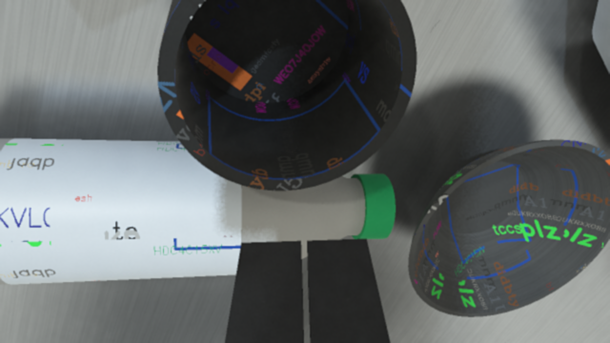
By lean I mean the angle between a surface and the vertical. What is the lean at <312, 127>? 1 degree
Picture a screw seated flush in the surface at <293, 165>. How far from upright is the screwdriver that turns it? 90 degrees
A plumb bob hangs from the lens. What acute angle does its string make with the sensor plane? 55 degrees
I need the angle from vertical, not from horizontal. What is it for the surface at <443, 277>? 40 degrees
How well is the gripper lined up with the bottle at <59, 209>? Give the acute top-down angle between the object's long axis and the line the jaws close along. 9 degrees
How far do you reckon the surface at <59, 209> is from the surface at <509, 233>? 23.4 cm
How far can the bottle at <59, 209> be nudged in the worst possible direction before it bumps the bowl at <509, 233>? 1.6 cm
